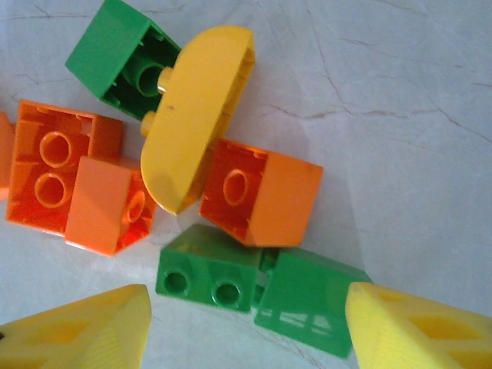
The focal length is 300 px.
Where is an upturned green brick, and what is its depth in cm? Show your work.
Pixel: (119, 50)
Edge pixels: (101, 101), (151, 20)
Apparent span = sqrt((151 - 101)**2 + (101 - 20)**2) = 95 px
Real span ~ 3.1 cm
Depth = focal length * real span / apparent span = 300 * 3.1 / 95 = 9.8 cm
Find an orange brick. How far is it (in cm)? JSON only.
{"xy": [265, 194], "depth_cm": 9.6}
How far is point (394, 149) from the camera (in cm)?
12.0
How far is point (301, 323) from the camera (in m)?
0.115
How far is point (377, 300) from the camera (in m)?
0.076
